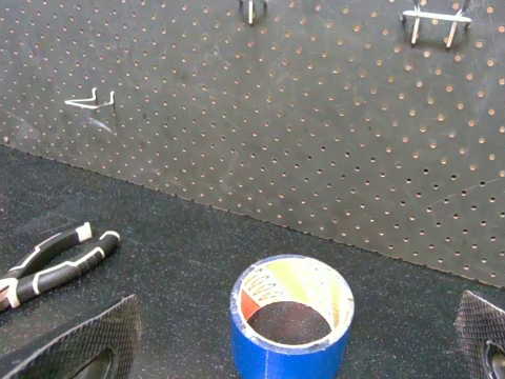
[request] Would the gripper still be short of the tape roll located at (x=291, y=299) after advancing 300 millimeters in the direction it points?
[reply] Nope.
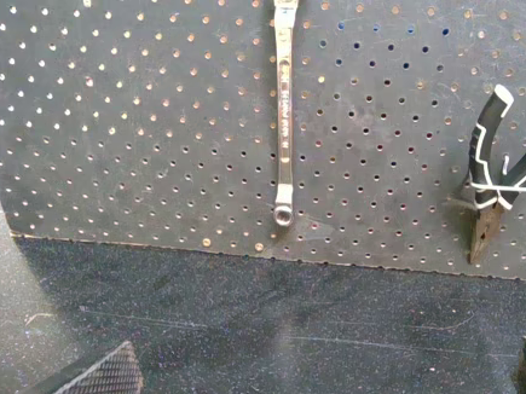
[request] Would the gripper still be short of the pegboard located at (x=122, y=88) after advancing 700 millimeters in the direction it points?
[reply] Nope.
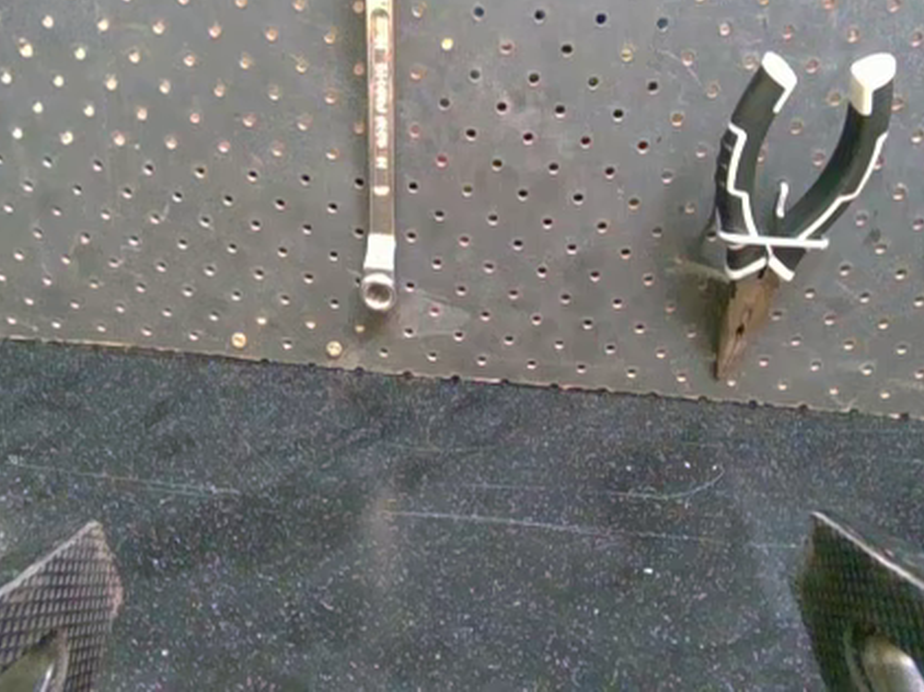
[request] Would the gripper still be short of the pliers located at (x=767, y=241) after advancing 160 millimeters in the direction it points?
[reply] Yep.
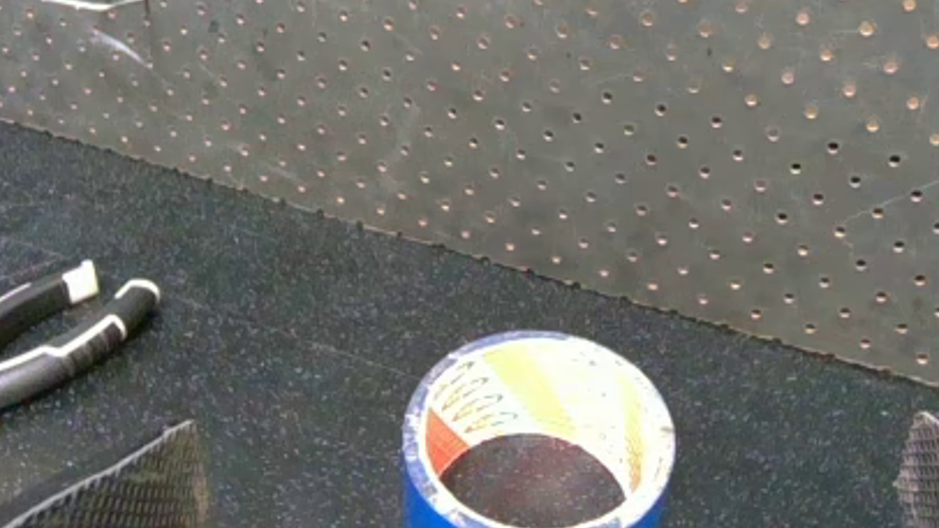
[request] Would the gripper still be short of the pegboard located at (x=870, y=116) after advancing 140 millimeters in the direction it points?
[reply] Yep.
